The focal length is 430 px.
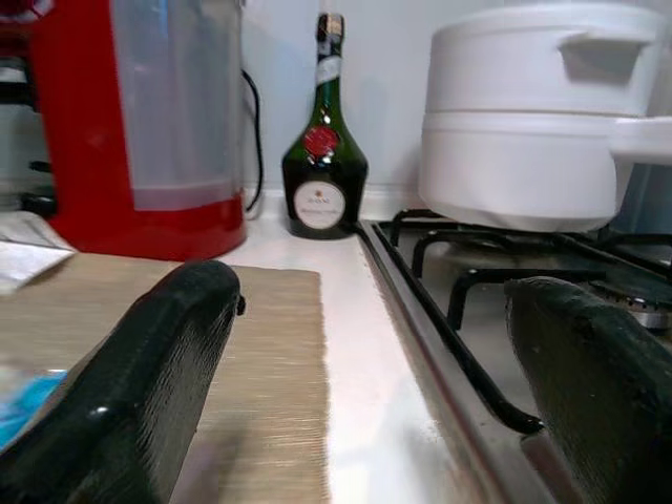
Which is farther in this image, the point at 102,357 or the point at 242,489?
the point at 242,489

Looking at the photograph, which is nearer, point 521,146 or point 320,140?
point 521,146

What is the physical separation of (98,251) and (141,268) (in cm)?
5.3

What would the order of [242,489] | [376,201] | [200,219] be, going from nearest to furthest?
[242,489] → [200,219] → [376,201]

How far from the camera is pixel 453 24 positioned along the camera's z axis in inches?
14.18

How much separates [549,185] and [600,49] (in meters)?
0.101

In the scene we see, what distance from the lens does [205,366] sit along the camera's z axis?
0.275ft

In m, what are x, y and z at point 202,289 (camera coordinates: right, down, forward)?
(-0.025, 0.008, 0.079)

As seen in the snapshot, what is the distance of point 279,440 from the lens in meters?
0.159

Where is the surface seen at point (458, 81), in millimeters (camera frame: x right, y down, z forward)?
(104, -141, 360)

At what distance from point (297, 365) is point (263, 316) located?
63 millimetres

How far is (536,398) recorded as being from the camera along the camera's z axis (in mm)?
92

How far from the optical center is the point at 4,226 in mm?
318

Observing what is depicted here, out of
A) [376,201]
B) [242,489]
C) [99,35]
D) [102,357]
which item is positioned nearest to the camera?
[102,357]

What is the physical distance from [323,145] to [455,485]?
0.369 m

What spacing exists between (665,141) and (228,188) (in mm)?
360

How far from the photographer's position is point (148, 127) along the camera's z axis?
1.100 feet

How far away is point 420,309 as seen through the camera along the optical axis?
0.882 feet

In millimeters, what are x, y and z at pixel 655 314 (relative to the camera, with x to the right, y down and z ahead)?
(179, 38, 236)

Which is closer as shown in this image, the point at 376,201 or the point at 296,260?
the point at 296,260

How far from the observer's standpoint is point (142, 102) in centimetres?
32.9

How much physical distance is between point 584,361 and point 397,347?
0.584 feet

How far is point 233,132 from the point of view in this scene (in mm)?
410
